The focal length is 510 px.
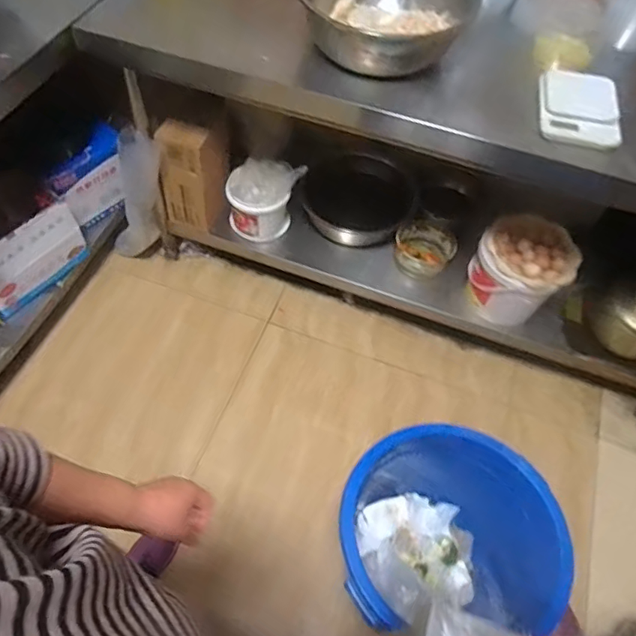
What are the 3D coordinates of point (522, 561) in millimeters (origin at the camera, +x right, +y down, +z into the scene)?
(431, 519, 1103)

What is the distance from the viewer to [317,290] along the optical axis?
187.3 centimetres

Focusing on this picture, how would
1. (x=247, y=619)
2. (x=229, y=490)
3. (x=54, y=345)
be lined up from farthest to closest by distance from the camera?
1. (x=54, y=345)
2. (x=229, y=490)
3. (x=247, y=619)

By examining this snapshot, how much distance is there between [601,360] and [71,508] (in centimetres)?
163.9

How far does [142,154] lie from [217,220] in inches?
12.15

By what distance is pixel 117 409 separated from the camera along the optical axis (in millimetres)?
1581

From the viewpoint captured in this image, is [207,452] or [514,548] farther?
[207,452]

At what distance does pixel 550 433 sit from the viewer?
1.648 m

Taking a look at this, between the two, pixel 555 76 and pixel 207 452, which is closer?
pixel 555 76

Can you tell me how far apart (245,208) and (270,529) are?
97.4cm

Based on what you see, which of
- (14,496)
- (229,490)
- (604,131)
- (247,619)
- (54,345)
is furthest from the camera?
(54,345)

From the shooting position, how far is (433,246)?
1.745m

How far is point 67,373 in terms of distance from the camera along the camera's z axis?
1.629 metres

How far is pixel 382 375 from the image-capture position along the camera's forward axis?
70.14 inches

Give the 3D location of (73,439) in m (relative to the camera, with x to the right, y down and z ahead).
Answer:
(-0.753, 0.373, 1.506)

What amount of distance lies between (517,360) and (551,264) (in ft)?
1.417

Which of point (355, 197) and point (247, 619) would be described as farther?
point (355, 197)

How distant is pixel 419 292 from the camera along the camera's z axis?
1.833 m

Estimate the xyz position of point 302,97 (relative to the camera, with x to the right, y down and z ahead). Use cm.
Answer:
(-4.8, -60.5, 145.7)

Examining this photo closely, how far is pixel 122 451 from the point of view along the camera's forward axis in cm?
150.7

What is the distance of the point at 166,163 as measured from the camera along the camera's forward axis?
1562mm

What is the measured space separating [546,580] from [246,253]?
128.5cm

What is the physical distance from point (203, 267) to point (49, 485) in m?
1.572
